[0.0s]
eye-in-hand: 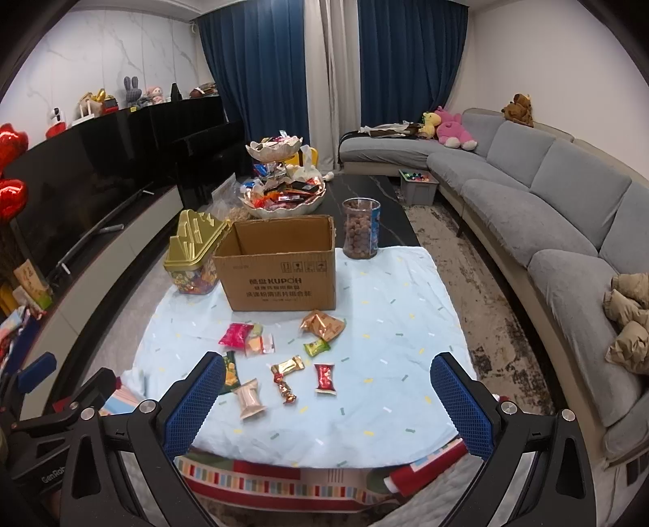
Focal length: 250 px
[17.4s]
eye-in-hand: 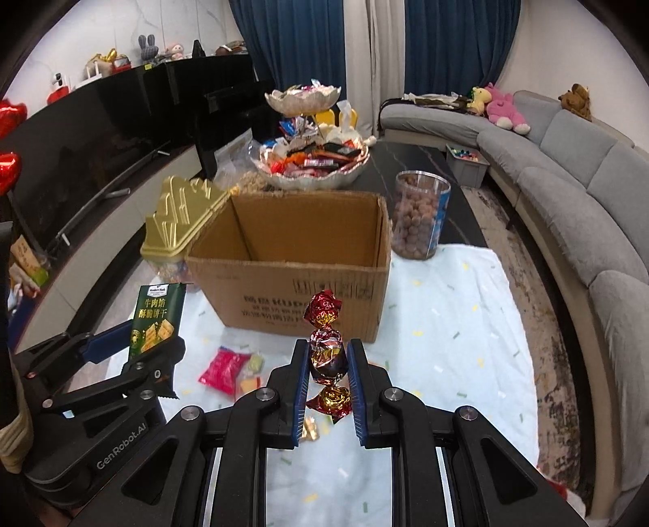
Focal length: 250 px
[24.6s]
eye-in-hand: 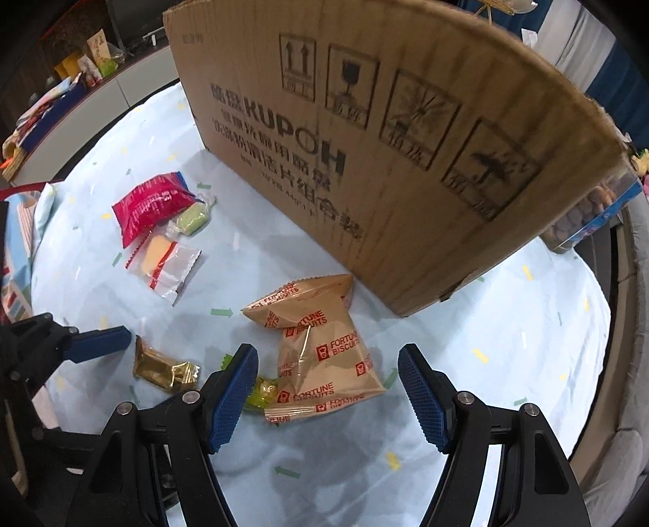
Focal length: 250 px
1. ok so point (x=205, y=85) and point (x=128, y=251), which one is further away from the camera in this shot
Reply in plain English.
Farther: point (x=128, y=251)
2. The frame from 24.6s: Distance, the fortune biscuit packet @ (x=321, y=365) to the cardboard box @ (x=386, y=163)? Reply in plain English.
It comes to 8.9 centimetres.
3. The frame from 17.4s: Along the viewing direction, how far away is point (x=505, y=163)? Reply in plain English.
104.6 centimetres, roughly.
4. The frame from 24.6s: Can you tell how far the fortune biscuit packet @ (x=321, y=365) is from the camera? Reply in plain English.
It's roughly 11.1 centimetres from the lens.
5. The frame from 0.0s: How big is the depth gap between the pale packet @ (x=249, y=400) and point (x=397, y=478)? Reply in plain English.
Around 9.0 centimetres, I think.
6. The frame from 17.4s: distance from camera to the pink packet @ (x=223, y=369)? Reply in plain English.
Roughly 29.6 centimetres from the viewpoint.
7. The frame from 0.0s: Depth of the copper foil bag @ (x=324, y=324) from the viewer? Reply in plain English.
46.0 centimetres from the camera.
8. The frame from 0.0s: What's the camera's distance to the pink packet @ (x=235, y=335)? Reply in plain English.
I'd say 45.9 centimetres.
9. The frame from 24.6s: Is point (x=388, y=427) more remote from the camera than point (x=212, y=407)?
Yes.
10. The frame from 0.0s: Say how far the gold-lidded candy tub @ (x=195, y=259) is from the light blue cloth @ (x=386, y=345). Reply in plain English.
I get 46.8 centimetres.
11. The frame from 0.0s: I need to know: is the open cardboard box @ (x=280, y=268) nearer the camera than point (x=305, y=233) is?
Yes.
